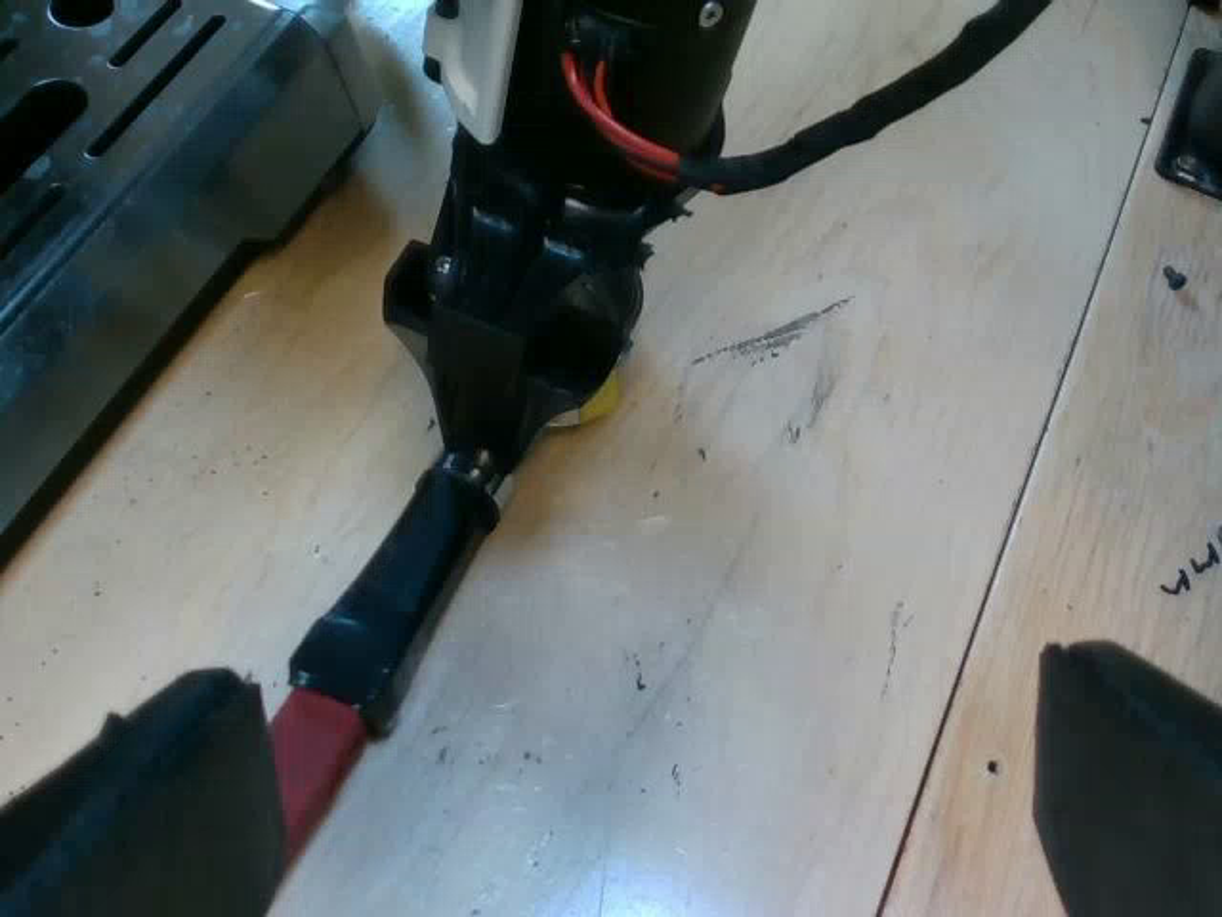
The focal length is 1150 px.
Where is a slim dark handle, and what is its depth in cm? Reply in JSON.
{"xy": [354, 650], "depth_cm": 30.0}
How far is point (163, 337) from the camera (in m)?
0.340
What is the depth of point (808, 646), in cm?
33.4
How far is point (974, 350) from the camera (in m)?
0.392
